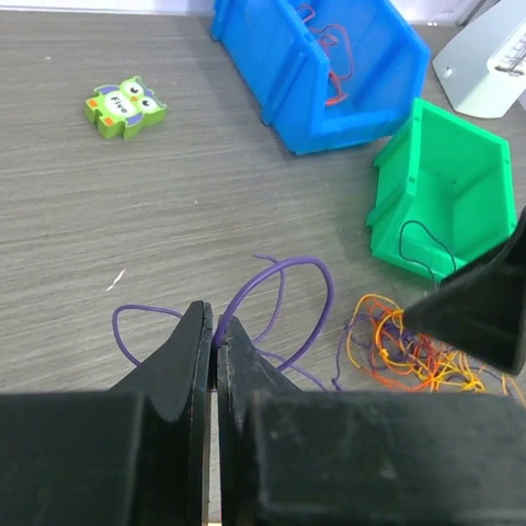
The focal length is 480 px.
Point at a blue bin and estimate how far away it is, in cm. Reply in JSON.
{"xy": [267, 38], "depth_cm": 49.0}
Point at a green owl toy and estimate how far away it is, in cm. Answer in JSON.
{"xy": [126, 109], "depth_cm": 45.5}
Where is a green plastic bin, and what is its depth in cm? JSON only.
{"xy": [442, 163], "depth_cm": 56.3}
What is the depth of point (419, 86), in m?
0.509
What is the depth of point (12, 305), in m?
0.356
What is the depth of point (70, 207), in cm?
40.9
